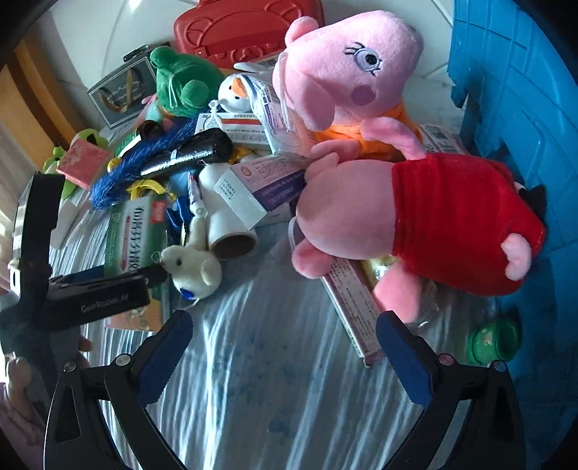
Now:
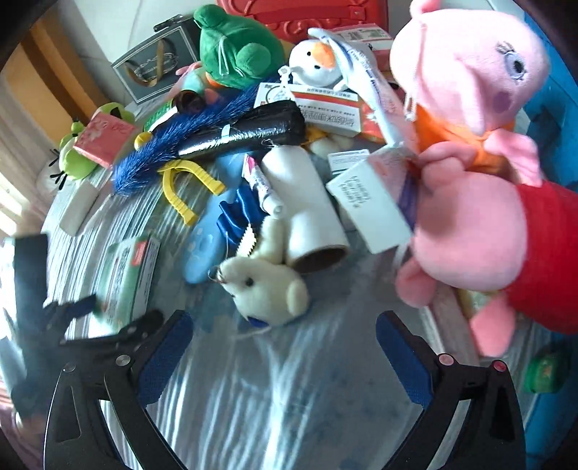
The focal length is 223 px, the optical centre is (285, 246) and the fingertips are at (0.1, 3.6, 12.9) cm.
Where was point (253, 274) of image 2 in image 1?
[181, 256]
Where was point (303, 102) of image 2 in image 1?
[230, 126]
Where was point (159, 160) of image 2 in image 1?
[126, 180]
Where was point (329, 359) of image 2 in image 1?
[245, 324]
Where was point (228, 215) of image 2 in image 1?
[171, 219]
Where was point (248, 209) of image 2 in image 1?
[183, 212]
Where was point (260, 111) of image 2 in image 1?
[197, 137]
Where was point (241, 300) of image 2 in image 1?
[175, 276]
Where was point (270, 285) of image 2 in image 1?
[192, 264]
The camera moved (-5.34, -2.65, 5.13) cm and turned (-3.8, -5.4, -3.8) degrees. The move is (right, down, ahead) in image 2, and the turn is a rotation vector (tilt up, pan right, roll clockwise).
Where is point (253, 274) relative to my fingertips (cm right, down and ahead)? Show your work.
Match in image 1: (181, 256)
Lens distortion: too large to triangulate
Depth ≈ 13.5 cm
Right of the camera = (x − centre x) × depth ÷ focal length = (253 − 285) × 13.5 ÷ 223 = -1.9 cm
Down from the camera = (y − centre y) × depth ÷ focal length = (274 − 246) × 13.5 ÷ 223 = 1.7 cm
Offset = (right, down, depth) − fingertips = (-1.9, 1.7, 13.5) − (0.1, 3.6, 12.9) = (-2.0, -1.9, 0.6) cm
Would the fingertips close on that exact spot? maybe
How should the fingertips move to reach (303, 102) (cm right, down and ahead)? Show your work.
Match in image 1: (230, 126)
Lens distortion: too large to triangulate
Depth ≈ 16.2 cm
Right of the camera ≈ 1.6 cm
Down from the camera ≈ -12.4 cm
Offset = (right, down, depth) − fingertips = (1.6, -12.4, 16.2) − (0.1, 3.6, 12.9) = (1.5, -16.0, 3.3) cm
Would the fingertips close on that exact spot? no
